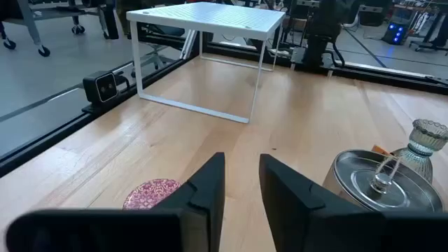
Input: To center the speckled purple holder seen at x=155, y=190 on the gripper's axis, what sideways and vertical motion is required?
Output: Left 73 mm, down 74 mm.
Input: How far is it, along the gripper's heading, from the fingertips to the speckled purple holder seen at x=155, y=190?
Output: Approximately 79 mm.
